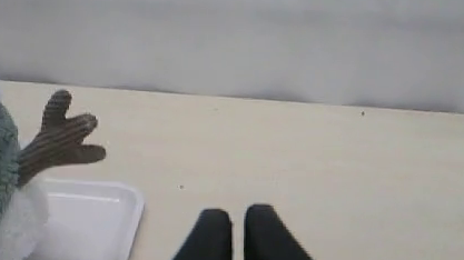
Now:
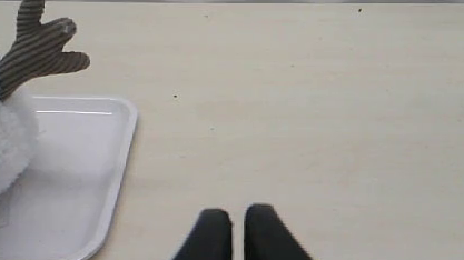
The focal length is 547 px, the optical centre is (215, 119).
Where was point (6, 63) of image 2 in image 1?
[27, 153]
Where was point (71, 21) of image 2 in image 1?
[94, 117]
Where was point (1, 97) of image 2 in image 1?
[19, 184]
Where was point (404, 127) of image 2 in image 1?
[402, 234]
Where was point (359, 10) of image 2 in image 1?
[363, 113]
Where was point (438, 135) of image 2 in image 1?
[436, 245]
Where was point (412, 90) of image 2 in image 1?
[411, 197]
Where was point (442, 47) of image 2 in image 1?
[441, 156]
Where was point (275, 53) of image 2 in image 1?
[280, 151]
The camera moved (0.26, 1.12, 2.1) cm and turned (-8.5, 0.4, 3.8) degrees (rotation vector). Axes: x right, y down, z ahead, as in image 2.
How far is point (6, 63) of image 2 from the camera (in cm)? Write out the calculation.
Same point in image 1: (27, 153)
Lens distortion: small
With the camera's turn undone = (27, 153) rotated by (8.5, -0.4, -3.8) degrees = (23, 84)
Parallax in y = 84 − 63 = 21 px
Pixels from centre = 84 − 119 = -35 px
Depth = (focal length × move down − pixels from centre × move ahead) / parallax = (547 × 1.12 − (-35) × 2.1) / 21 = (612.64 − (-73.5)) / 21 = 686.14 / 21 = 32.7 cm
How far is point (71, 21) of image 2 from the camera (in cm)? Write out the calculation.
Same point in image 1: (94, 117)
Lens distortion: small
With the camera's turn undone = (94, 117) rotated by (8.5, -0.4, -3.8) degrees = (86, 44)
Parallax in y = 44 − 21 = 23 px
Pixels from centre = 44 − 119 = -75 px
Depth = (focal length × move down − pixels from centre × move ahead) / parallax = (547 × 1.12 − (-75) × 2.1) / 23 = (612.64 − (-157.5)) / 23 = 770.14 / 23 = 33.5 cm
